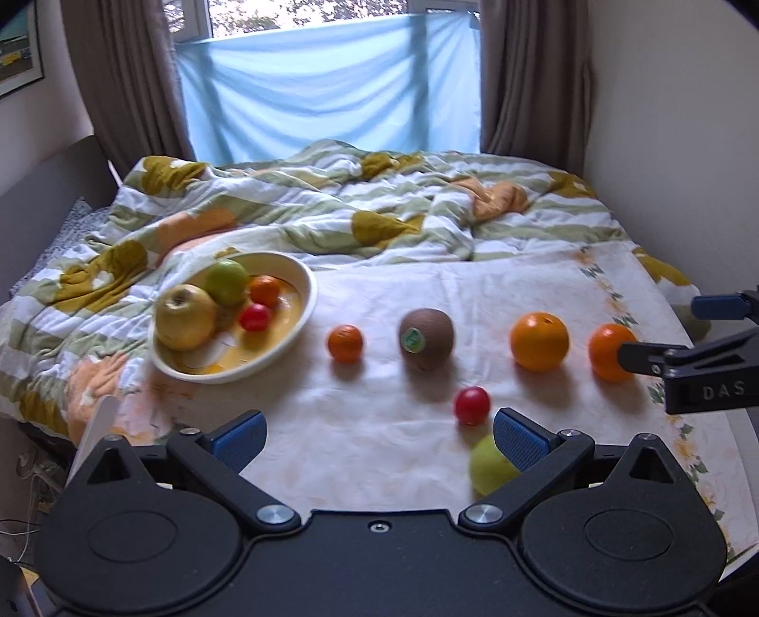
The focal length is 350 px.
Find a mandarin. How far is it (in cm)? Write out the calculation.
Position in the image: (346, 342)
Opposite edges: (344, 364), (346, 325)
Apparent span = √((346 − 344)² + (364 − 325)²) = 39 px
Real span ≈ 3.5 cm
Depth = focal length × real span ÷ apparent span = 350 × 3.5 ÷ 39 = 31.4 cm
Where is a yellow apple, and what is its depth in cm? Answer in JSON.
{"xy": [185, 316], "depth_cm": 30.9}
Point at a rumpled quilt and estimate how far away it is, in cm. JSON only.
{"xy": [331, 200], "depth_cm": 85.7}
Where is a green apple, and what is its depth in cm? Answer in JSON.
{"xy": [227, 280], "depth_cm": 35.9}
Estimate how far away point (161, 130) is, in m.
1.087
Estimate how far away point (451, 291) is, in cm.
38.6
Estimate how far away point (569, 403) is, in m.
0.278
